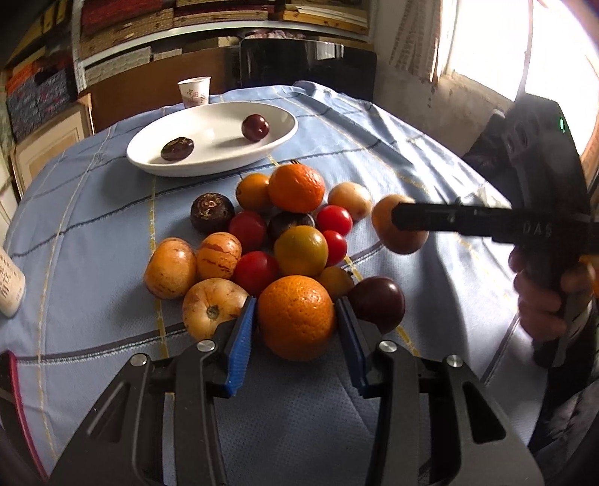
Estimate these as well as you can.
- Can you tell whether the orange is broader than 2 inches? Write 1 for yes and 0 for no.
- 0
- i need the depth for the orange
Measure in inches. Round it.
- about 4 inches
